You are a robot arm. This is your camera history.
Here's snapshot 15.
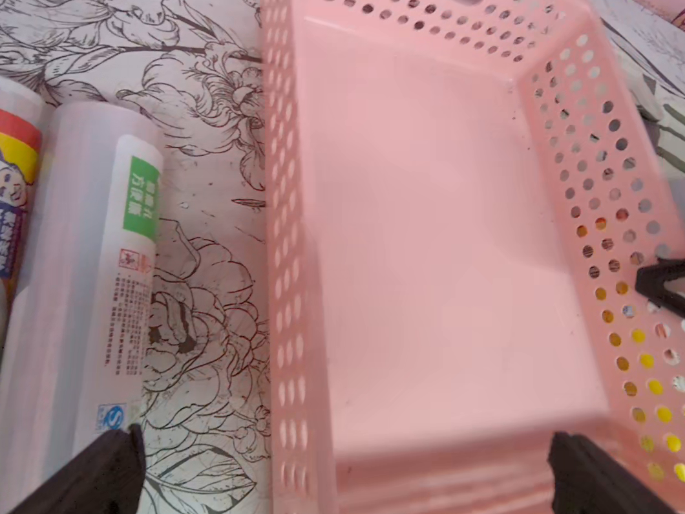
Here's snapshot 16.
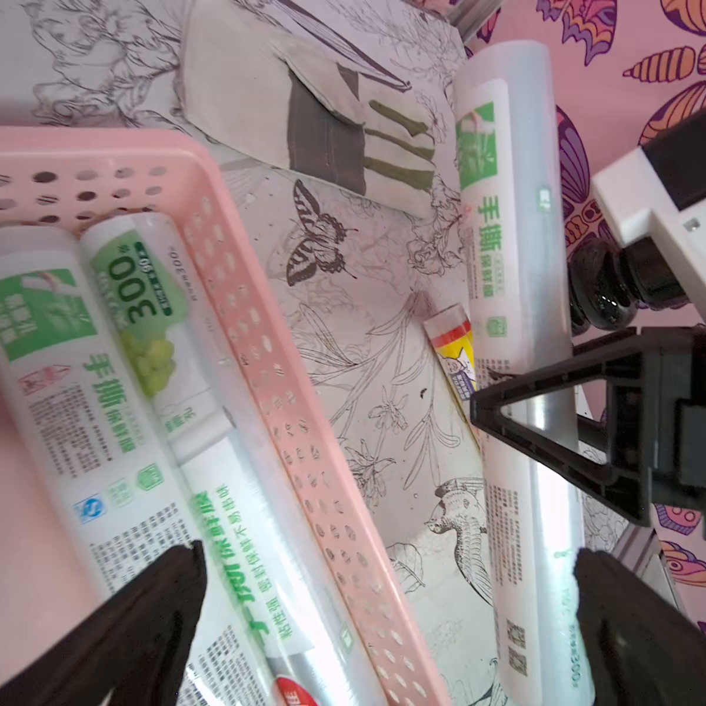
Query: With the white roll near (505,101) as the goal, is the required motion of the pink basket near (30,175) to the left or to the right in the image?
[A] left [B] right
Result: B
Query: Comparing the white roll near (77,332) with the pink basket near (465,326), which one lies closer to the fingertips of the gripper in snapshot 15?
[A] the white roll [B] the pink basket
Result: A
